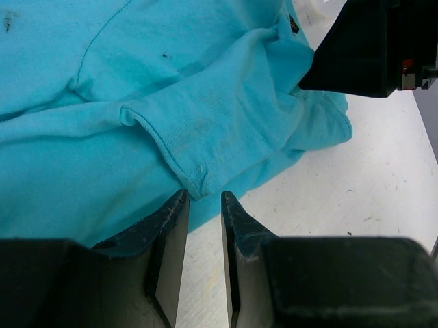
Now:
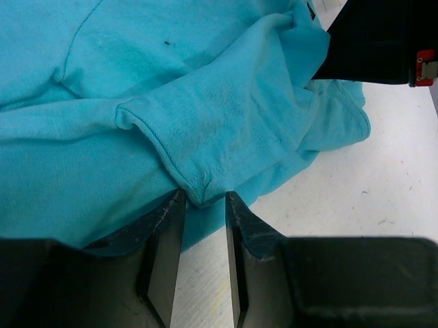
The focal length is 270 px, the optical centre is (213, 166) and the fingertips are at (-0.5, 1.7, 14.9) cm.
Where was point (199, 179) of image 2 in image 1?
[196, 172]
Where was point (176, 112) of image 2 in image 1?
[171, 111]
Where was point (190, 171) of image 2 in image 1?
[188, 164]
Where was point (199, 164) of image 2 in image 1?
[195, 158]
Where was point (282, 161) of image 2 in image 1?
[269, 158]
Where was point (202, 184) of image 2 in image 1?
[199, 177]
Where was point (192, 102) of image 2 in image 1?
[185, 103]
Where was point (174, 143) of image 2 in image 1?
[171, 139]
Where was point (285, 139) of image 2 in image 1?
[270, 137]
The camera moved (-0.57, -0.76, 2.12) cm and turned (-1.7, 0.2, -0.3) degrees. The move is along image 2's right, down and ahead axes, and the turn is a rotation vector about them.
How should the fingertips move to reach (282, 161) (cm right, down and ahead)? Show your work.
Same point in image 1: (269, 158)
Lens distortion: small
With the camera's turn undone = (269, 158) rotated by (1.7, -0.2, 0.3) degrees = (268, 150)
Shift in x = 268 - 282 = -14 px
Pixels from centre = 268 - 213 = 55 px
Depth = (focal length * move right - pixels from centre * move ahead) / shift = (270 * (-0.57) - 55 * 2.12) / (-14) = (-153.9 - 116.6) / (-14) = -270.5 / (-14) = 19.3 cm
Right of the camera = (x - centre x) * depth / focal length = (282 - 213) * 19.3 / 270 = 4.9 cm
Down from the camera = (y - centre y) * depth / focal length = (161 - 166) * 19.3 / 270 = -0.4 cm
From the fingertips = (right, down, depth) - fingertips = (4.9, -0.4, 19.3) - (-0.5, 1.7, 14.9) = (5.4, -2.1, 4.4) cm
Between the fingers? no
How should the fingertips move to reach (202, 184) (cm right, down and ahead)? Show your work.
Same point in image 1: (199, 177)
Lens distortion: small
With the camera's turn undone = (199, 177) rotated by (1.7, -0.2, 0.3) degrees = (198, 169)
Shift in y = 169 - 184 = -15 px
Pixels from centre = 169 - 166 = 3 px
Depth = (focal length * move down - pixels from centre * move ahead) / shift = (270 * (-0.76) - 3 * 2.12) / (-15) = (-205.2 - 6.36) / (-15) = -211.56 / (-15) = 14.1 cm
Right of the camera = (x - centre x) * depth / focal length = (202 - 213) * 14.1 / 270 = -0.6 cm
Down from the camera = (y - centre y) * depth / focal length = (184 - 166) * 14.1 / 270 = 0.9 cm
From the fingertips = (right, down, depth) - fingertips = (-0.6, 0.9, 14.1) - (-0.5, 1.7, 14.9) = (-0.1, -0.8, -0.8) cm
Between the fingers? maybe
